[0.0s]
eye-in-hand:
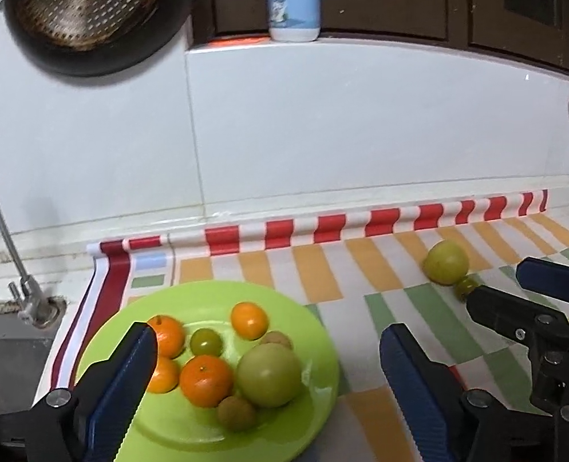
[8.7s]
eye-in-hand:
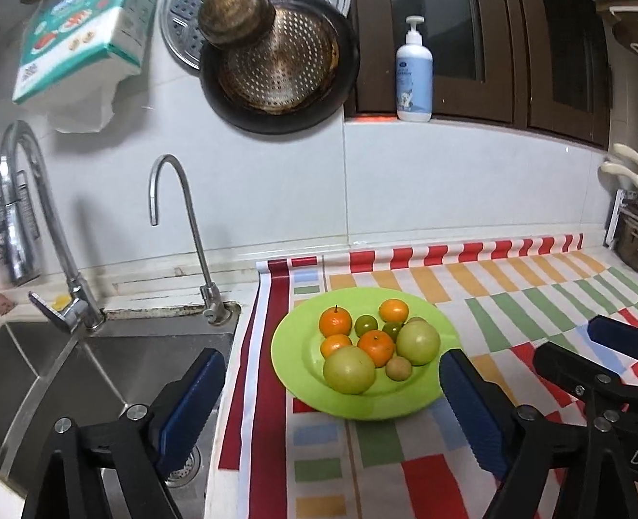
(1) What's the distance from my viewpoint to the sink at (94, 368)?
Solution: ~353 mm
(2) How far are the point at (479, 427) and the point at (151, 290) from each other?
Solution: ~567 mm
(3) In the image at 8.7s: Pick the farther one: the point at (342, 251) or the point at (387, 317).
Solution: the point at (342, 251)
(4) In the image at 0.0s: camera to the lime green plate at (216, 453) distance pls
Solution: ~205 mm
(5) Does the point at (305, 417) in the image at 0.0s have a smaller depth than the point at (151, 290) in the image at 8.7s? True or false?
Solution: true
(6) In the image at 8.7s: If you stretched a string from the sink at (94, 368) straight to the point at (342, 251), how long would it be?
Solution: ~464 mm
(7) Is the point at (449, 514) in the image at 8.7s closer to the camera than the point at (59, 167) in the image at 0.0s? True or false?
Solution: true
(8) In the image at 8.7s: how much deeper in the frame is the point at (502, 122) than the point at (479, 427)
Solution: ~411 mm
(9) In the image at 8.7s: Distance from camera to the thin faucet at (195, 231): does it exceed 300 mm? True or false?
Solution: true
